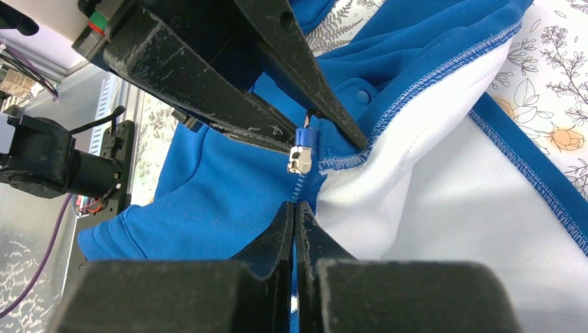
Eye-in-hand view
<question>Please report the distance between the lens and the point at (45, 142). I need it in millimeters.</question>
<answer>364</answer>
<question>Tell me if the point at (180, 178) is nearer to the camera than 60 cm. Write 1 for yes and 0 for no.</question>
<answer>1</answer>
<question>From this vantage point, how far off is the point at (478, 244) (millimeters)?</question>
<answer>233</answer>
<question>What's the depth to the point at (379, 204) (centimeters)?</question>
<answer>16.7</answer>
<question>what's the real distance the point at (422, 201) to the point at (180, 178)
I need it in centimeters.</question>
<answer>26.8</answer>
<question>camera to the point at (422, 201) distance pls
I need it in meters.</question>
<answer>0.261</answer>
